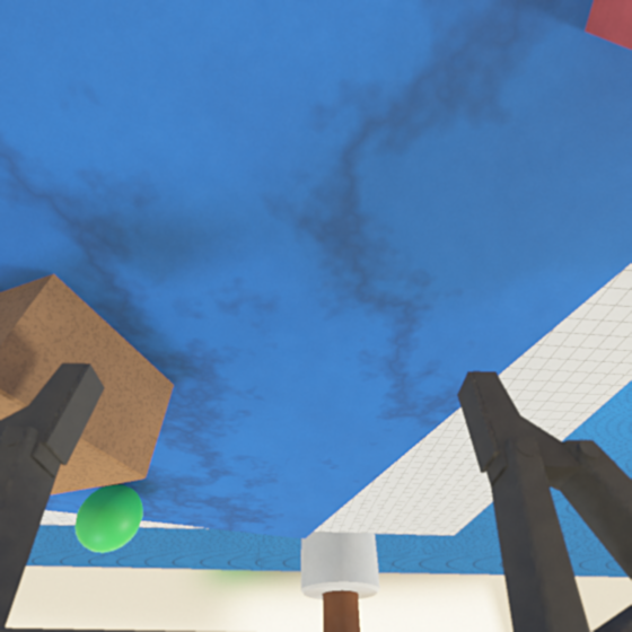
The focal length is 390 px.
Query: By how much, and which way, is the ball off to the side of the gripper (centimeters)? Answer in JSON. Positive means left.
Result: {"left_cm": 11.8}
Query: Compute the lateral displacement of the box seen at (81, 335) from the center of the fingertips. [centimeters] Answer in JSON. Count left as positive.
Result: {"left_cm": 7.5}
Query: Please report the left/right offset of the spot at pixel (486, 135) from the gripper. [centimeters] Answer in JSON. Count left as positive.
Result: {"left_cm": -5.7}
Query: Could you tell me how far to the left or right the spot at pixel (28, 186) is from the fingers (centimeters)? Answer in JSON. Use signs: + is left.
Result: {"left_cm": 7.5}
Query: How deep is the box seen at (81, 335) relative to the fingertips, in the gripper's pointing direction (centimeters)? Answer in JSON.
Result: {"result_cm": 2.6}
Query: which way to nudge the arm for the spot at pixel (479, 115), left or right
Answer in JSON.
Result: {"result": "right"}
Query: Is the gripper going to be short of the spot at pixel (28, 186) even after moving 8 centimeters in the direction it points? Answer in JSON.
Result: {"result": false}
